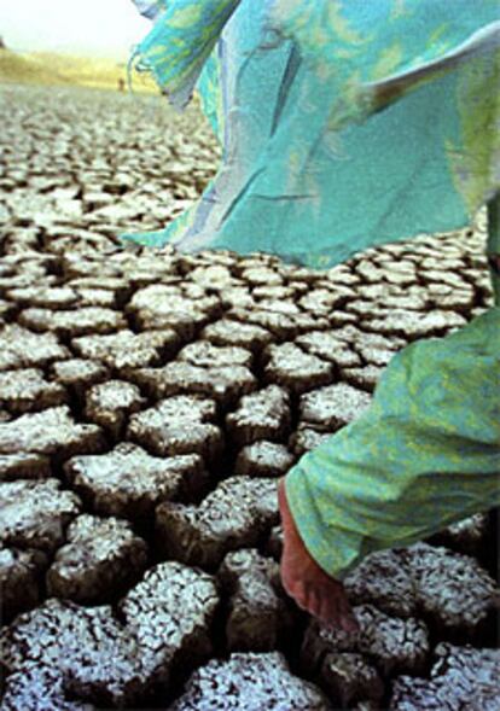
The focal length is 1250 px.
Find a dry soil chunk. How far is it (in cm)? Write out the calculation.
Location: (250, 687)
Opposite edges: (187, 686), (321, 692)
Span in the image = √((321 - 187)² + (692 - 686)²) = 134 px
Physical span ≈ 18.0 cm
Depth = focal length · physical span / span in the image = 1250 · 18.0 / 134 = 167.9 cm
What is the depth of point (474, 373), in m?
1.59
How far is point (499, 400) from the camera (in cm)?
158.2
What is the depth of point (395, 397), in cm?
163.4
